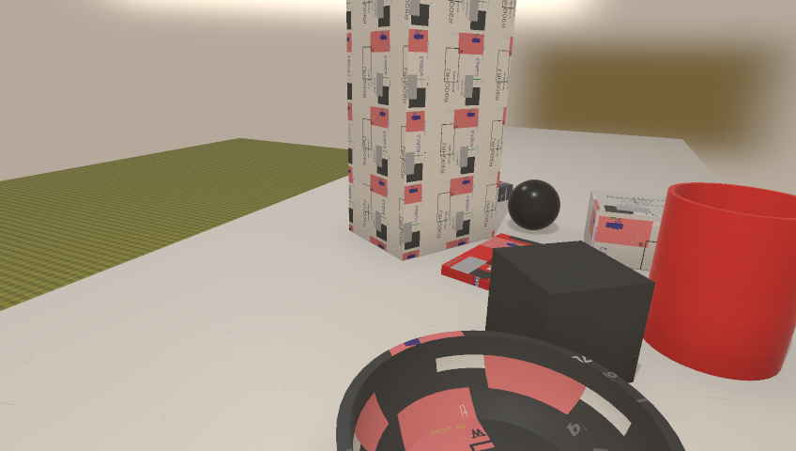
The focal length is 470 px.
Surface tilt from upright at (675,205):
0 degrees
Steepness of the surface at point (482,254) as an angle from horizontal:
0 degrees
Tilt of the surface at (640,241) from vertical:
0 degrees
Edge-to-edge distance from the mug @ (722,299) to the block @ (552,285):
37 millimetres
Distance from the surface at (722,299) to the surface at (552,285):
103 millimetres
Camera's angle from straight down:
71 degrees
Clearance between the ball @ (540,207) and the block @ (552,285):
175 millimetres
